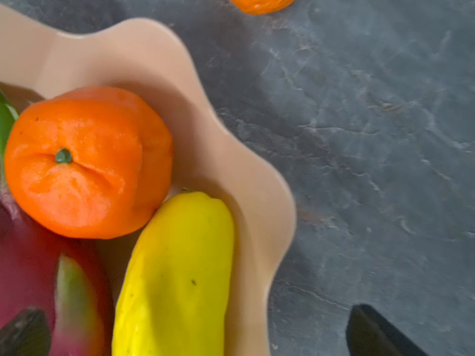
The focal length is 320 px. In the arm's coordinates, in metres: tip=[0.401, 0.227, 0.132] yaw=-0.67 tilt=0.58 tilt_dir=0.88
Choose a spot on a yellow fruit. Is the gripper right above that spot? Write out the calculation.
Yellow fruit: pixel (169, 319)
Spot straight below the gripper: (193, 290)
Offset right in the image ≈ -0.010 m
Offset up in the image ≈ -0.010 m
Image right, in the arm's axes = (cos(yaw), sin(yaw)) = (cos(-0.67), sin(-0.67)) = (0.784, -0.621)
Image up, in the arm's axes = (-sin(yaw), cos(yaw)) = (0.621, 0.784)
Move = offset right * image right + offset up * image up = -0.010 * (0.784, -0.621) + (-0.010) * (0.621, 0.784) = (-0.014, -0.002) m
Target = tip + move = (0.401, 0.227) + (-0.014, -0.002) = (0.387, 0.225) m
Distance to move = sqrt((-0.014)^2 + (-0.002)^2) = 0.014 m
Lined up (within 0.02 m)? 0.014 < 0.02, so yes
